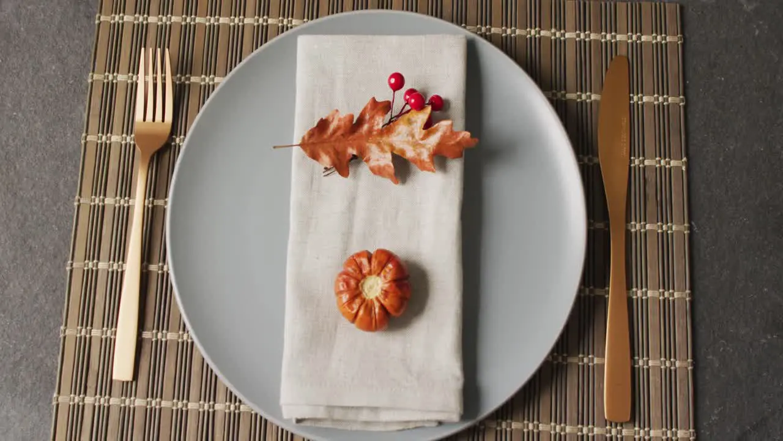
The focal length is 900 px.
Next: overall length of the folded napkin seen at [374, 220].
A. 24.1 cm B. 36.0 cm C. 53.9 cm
A
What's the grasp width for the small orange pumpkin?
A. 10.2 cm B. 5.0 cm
B
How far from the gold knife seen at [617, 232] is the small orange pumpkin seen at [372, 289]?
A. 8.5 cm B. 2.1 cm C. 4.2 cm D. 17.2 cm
D
